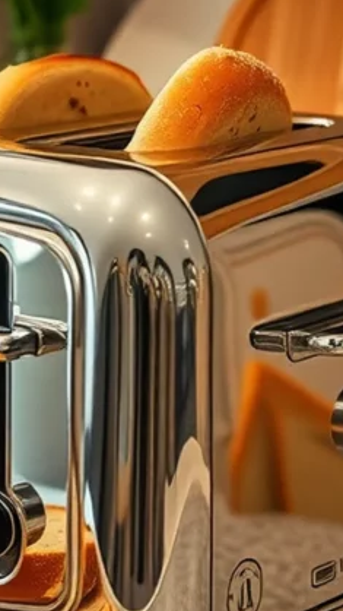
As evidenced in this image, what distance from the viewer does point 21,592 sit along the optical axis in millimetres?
937

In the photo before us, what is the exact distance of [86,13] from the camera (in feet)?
5.51

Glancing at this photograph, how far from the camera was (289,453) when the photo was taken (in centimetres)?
97

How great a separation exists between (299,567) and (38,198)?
0.76 feet

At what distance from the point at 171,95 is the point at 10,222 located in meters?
0.12

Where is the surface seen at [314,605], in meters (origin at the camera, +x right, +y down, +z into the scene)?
(0.07, 0.15, 1.00)

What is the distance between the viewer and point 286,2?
153 cm

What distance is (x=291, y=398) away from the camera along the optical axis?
3.17 ft

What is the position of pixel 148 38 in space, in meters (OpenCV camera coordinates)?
(-0.02, -0.22, 1.62)

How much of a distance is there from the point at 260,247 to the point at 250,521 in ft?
0.42

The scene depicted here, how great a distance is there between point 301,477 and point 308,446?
15mm

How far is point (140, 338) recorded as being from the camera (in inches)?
35.0

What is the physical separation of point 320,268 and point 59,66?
19cm

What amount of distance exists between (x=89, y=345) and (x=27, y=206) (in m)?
0.07

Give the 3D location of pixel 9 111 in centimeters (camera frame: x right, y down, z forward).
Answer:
(-8, -10, 103)

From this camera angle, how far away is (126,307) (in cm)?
89

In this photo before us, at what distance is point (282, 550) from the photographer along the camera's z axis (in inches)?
38.3

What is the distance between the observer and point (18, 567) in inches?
36.8
